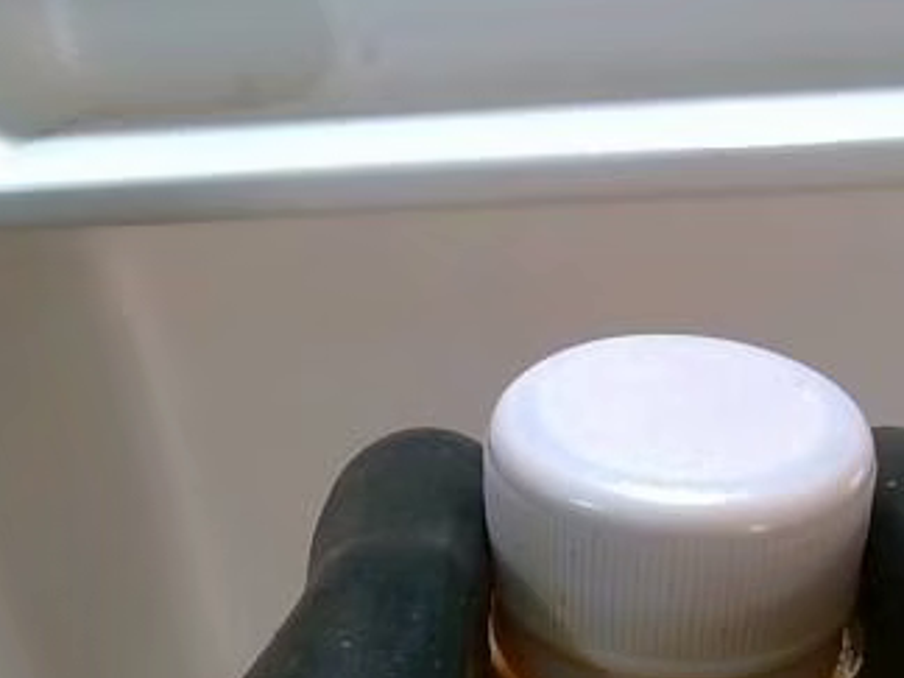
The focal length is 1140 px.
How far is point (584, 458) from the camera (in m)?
0.076
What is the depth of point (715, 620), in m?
0.074
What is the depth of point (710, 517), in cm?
7.2
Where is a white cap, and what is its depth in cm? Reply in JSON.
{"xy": [679, 478], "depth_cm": 7.4}
